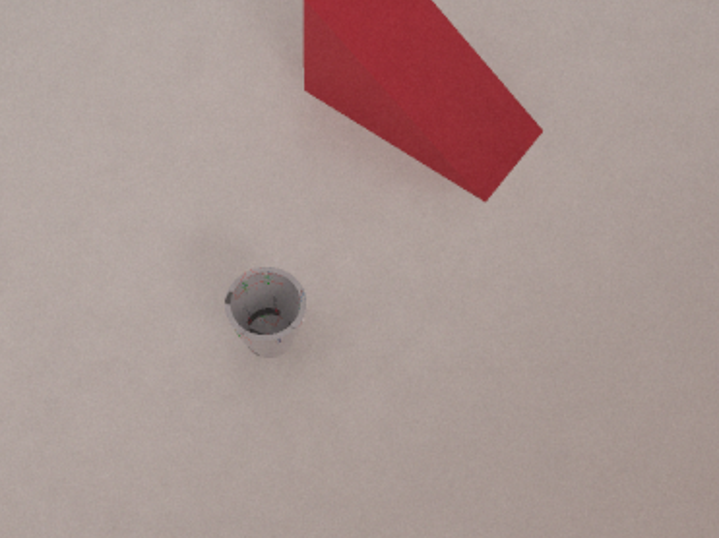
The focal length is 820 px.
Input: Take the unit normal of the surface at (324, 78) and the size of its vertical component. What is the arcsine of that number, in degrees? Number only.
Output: 0
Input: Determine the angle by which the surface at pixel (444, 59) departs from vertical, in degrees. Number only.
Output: 60
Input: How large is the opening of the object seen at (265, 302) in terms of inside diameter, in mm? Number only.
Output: 47
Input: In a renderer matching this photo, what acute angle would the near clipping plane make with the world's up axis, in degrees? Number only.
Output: 62
